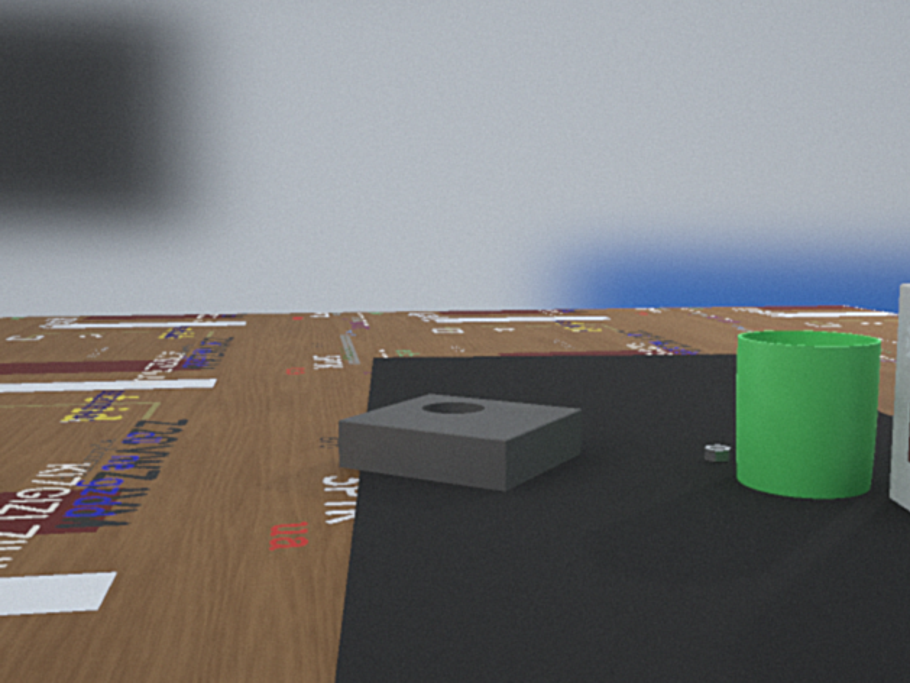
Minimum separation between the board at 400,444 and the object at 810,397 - 68 millimetres
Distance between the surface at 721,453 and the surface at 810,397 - 67 millimetres
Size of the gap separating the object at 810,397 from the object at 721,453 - 13 millimetres
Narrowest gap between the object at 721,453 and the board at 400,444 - 52 millimetres
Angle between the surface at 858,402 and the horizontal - 89 degrees
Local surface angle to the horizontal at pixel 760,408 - 89 degrees
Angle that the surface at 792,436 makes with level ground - 88 degrees
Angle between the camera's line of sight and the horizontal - 7 degrees
